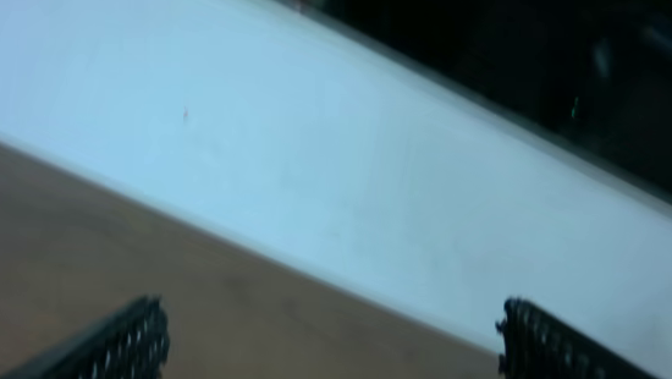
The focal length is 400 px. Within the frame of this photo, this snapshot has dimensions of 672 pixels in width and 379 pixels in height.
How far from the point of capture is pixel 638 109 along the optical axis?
671 mm

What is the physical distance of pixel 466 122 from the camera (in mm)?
615

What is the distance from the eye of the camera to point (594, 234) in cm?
68.1

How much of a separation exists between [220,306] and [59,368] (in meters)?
0.475

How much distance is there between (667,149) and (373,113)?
55.3 centimetres

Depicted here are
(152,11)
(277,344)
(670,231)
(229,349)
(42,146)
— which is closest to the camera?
(229,349)

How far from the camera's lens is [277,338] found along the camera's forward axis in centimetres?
50.9

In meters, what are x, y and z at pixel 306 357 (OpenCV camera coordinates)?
(-0.037, 0.210, 0.501)

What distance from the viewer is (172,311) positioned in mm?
470

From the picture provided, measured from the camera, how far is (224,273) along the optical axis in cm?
57.4

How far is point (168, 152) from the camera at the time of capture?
628 mm

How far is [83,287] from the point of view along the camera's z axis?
443mm

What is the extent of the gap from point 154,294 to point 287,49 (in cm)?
37.3

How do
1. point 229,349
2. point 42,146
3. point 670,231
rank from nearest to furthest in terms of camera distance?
point 229,349 < point 42,146 < point 670,231

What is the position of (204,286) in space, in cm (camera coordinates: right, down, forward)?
(-17.4, 12.8, 53.0)

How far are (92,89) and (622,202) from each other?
87.2 cm

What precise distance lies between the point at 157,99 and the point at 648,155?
84.5 centimetres

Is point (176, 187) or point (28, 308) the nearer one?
point (28, 308)

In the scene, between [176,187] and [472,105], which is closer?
[472,105]

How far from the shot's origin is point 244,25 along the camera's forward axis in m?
0.563

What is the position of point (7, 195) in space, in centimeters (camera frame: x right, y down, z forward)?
(-42.3, 0.7, 51.5)

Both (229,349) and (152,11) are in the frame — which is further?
(152,11)

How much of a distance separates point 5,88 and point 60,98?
80mm
